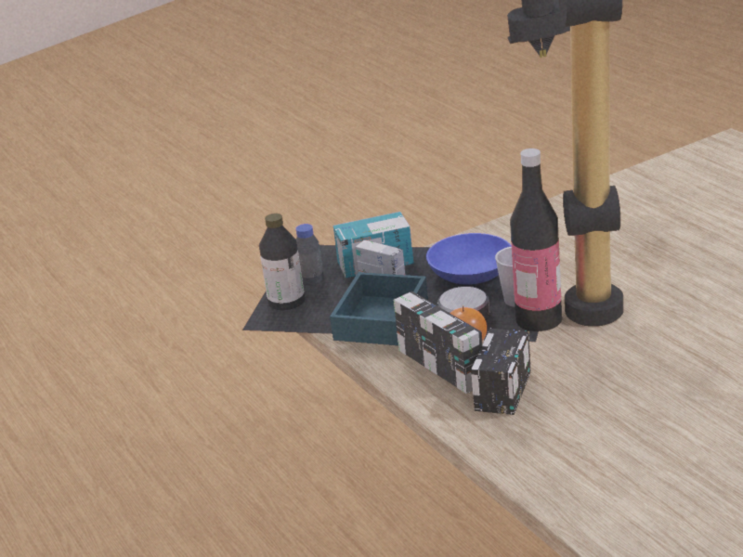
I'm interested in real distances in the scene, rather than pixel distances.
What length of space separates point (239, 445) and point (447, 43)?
2.60 metres

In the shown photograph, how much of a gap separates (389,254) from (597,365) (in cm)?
43.1

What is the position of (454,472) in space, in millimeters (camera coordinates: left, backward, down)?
(-177, -2862, 412)

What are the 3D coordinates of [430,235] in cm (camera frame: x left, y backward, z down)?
(-16.8, -382.0, -12.3)

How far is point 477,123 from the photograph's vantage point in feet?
14.73

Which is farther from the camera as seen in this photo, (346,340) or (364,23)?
(364,23)

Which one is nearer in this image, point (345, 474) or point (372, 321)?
point (372, 321)

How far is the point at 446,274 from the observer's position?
2302mm

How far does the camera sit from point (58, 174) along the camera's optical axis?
4.48 metres

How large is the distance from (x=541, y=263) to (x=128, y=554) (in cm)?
114.4

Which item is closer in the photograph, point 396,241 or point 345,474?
point 396,241

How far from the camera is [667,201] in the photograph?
99.75 inches

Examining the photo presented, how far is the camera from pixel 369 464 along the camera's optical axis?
2.92 meters

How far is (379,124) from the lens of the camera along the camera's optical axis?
14.976ft

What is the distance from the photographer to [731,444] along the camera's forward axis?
1.87 meters

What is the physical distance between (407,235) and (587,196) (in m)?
0.42

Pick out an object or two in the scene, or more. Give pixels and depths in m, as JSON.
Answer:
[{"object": "box", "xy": [379, 258], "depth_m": 2.329}]

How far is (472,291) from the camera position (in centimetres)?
224.8
